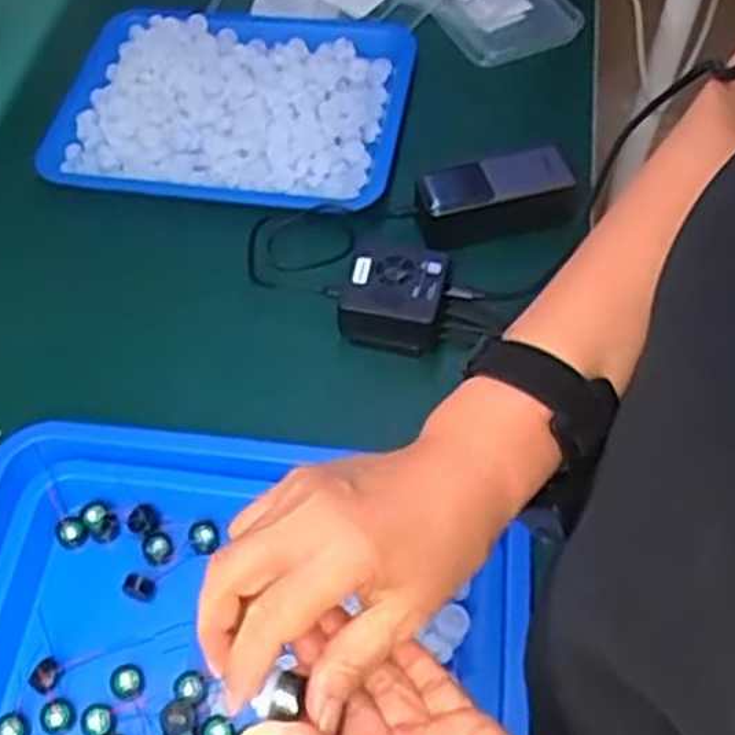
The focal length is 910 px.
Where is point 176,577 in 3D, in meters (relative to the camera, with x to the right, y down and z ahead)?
(-0.129, 0.141, 0.610)

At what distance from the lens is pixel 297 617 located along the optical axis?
35.4 cm

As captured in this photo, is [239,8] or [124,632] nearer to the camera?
[124,632]

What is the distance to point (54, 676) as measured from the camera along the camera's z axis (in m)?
0.580

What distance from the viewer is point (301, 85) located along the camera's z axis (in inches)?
34.21

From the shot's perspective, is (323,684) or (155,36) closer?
(323,684)

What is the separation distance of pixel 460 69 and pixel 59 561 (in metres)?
0.607

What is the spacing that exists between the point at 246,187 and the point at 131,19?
26.1cm

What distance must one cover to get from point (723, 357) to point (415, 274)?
430 millimetres

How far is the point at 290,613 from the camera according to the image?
35.4 centimetres

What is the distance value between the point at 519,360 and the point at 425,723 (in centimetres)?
16.2

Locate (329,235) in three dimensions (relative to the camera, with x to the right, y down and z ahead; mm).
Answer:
(-35, -116, 797)

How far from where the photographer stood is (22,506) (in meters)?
0.630

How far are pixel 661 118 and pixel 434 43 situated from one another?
37.9 cm

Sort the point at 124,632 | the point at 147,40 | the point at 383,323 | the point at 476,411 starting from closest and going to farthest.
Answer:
the point at 476,411 < the point at 124,632 < the point at 383,323 < the point at 147,40

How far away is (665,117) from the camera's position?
1.156 m

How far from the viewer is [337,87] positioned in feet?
2.894

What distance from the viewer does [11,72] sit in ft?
3.390

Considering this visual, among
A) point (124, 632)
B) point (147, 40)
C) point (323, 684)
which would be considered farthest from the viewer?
point (147, 40)

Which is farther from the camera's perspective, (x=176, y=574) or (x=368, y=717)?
(x=176, y=574)

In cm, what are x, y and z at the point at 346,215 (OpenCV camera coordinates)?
(-1.9, -13.4, 80.0)

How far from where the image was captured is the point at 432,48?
36.36 inches

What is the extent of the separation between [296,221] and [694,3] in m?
0.595
